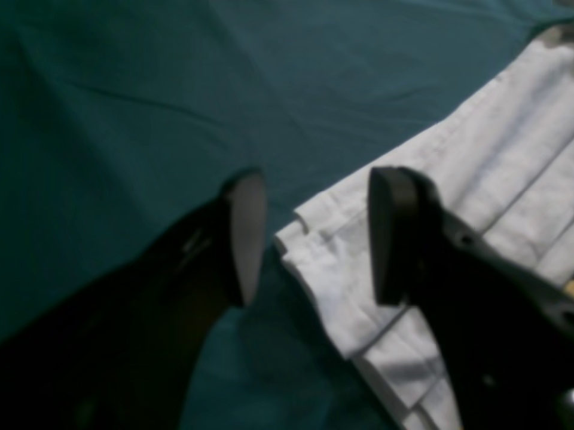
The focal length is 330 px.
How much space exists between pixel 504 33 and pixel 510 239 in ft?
0.768

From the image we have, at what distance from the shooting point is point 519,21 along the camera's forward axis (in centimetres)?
32.9

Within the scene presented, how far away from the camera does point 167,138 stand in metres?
0.244

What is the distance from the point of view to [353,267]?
0.227m

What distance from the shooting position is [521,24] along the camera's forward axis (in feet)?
1.078

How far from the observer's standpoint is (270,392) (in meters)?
0.219

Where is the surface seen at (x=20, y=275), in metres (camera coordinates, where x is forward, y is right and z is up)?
(0.214, -0.159, -0.037)

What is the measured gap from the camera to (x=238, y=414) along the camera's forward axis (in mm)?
215

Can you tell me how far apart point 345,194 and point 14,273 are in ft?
0.705

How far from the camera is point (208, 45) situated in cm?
26.6

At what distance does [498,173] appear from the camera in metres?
0.263

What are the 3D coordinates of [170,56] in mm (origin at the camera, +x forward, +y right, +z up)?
(259, -87, 120)

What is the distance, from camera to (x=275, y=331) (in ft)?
0.754

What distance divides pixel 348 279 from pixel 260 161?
11.0 centimetres

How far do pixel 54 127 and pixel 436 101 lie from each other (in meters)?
0.303

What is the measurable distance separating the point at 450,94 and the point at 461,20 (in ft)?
0.304

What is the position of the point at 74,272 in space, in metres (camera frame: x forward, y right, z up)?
(0.217, -0.130, -0.035)

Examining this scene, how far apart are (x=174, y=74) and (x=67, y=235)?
5.27 inches

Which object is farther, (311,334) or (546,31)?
(546,31)

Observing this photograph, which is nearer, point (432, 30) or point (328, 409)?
point (328, 409)
